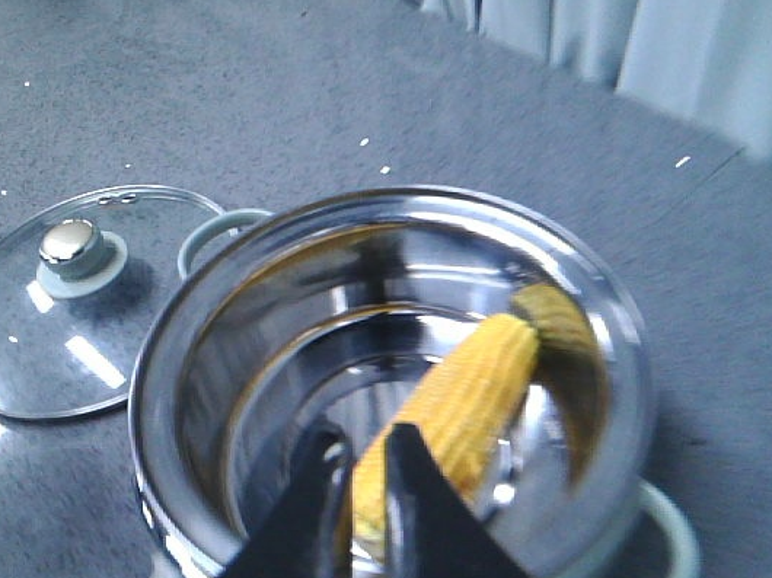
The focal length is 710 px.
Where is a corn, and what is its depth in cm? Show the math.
Pixel: (465, 399)
Opposite edges: (404, 403), (485, 467)
Size in the image = √((485 - 404)² + (467 - 403)²) = 103 px
True size ≈ 5.3 cm
Distance from the camera = focal length × true size / size in the image = 710 × 5.3 / 103 = 36.5 cm
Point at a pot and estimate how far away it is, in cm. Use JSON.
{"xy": [332, 303], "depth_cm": 43.3}
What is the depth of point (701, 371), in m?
0.455
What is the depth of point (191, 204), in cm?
63.1
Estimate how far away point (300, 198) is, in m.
0.617
